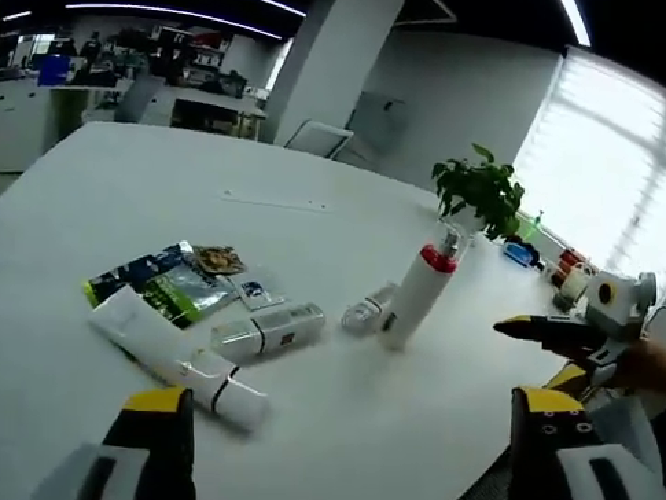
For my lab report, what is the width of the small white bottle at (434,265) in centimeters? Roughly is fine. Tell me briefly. About 4cm, judging by the image.
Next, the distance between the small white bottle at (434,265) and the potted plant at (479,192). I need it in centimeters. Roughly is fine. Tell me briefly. I get 75cm.
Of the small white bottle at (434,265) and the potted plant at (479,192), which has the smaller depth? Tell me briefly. The small white bottle is closer to the camera.
